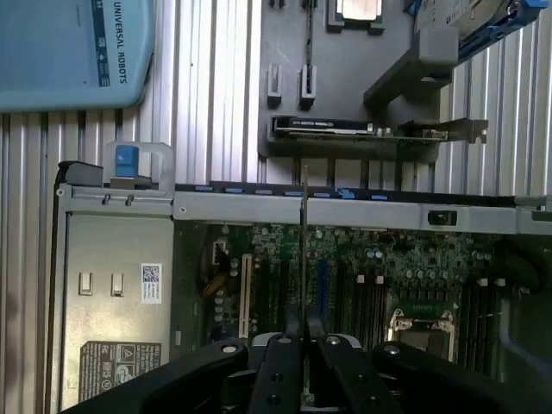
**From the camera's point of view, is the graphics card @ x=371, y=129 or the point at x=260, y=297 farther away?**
The point at x=260, y=297

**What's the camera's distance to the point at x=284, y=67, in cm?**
37.5 cm

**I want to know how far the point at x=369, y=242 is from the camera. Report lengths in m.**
0.373 m

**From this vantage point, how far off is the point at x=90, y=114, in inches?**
14.6 in

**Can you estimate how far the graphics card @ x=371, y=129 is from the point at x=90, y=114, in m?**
0.300 m

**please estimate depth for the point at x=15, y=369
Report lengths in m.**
0.368 m

